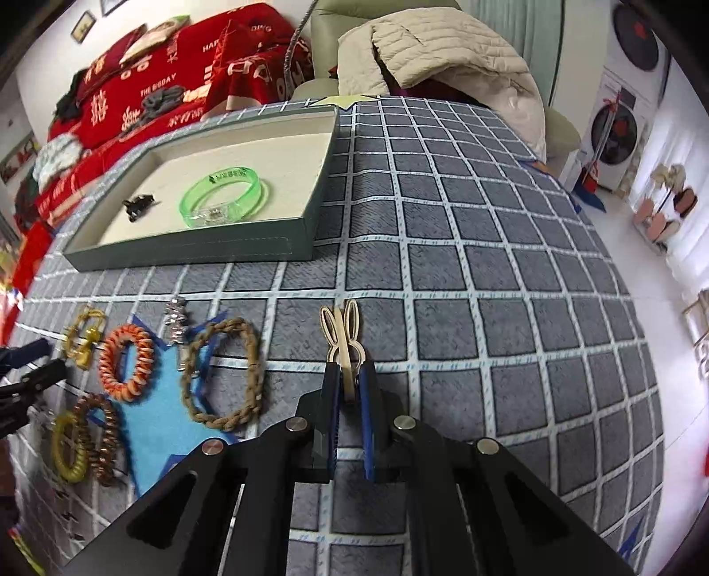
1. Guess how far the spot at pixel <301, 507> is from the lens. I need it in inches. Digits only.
3.8
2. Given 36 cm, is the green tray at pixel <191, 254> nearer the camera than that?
Yes.
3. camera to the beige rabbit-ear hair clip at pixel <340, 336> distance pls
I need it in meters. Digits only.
0.140
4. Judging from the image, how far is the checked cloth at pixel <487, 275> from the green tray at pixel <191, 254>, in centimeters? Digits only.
20.2
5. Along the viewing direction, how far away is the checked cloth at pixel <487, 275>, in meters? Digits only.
0.158
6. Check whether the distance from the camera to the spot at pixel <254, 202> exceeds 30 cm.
No.
